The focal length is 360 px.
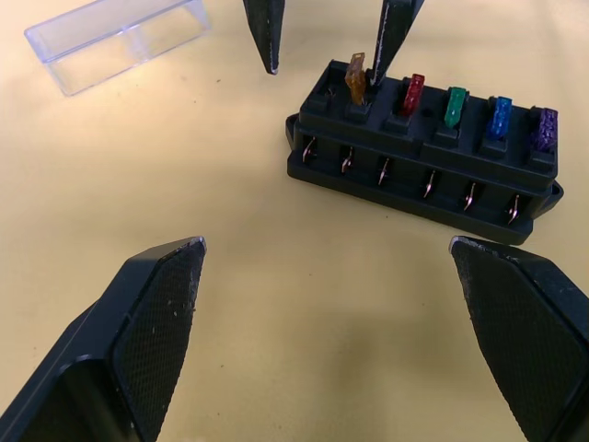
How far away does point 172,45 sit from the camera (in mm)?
204

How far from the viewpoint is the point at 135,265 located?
72 millimetres

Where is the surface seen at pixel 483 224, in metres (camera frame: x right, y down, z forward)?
(0.072, 0.001, 0.137)

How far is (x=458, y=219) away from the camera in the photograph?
140 millimetres

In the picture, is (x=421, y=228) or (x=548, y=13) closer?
(x=421, y=228)

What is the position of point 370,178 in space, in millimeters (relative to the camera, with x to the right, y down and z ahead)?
(31, -17, 147)

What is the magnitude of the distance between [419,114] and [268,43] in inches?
2.50

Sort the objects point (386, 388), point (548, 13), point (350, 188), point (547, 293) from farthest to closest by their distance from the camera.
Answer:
point (548, 13) > point (350, 188) > point (386, 388) > point (547, 293)

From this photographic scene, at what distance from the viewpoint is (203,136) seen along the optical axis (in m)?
0.17

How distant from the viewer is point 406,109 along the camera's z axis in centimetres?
13.6

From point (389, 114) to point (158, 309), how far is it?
0.11 meters

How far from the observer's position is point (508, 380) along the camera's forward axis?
74 mm

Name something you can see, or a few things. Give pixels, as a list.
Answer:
- clear cover [119,38]

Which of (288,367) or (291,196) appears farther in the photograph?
(291,196)

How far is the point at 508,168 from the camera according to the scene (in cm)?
12.5

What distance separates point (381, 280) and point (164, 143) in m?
0.12

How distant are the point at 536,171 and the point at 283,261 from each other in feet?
0.30

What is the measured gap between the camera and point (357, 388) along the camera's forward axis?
0.363 feet
